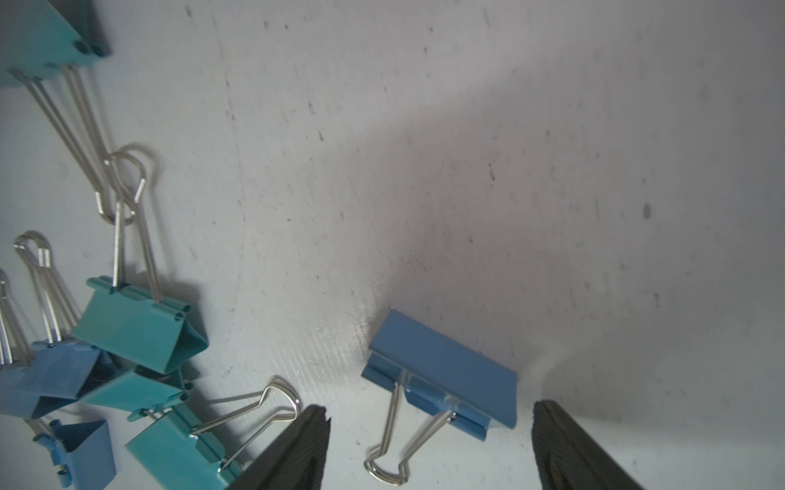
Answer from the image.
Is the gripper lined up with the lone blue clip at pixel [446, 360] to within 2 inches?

yes

